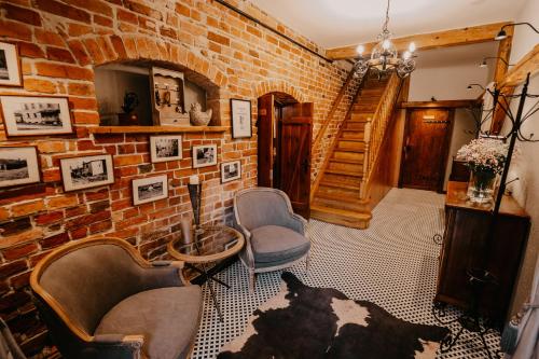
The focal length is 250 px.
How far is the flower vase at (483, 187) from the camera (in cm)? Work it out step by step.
Edges: (481, 171), (481, 204)
True size ≈ 29.9 cm
Apparent size = 204 - 171 = 33 px
Depth = focal length × true size / apparent size = 250 × 29.9 / 33 = 226.5 cm
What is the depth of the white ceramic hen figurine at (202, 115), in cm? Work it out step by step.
Edges: (196, 101), (196, 126)
True size ≈ 24.0 cm
Apparent size = 126 - 101 = 25 px
Depth = focal length × true size / apparent size = 250 × 24.0 / 25 = 240.0 cm
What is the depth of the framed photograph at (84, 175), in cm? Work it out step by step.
Edges: (61, 175), (113, 169)
True size ≈ 36.9 cm
Apparent size = √((113 - 61)² + (175 - 169)²) = 52 px
Depth = focal length × true size / apparent size = 250 × 36.9 / 52 = 177.4 cm
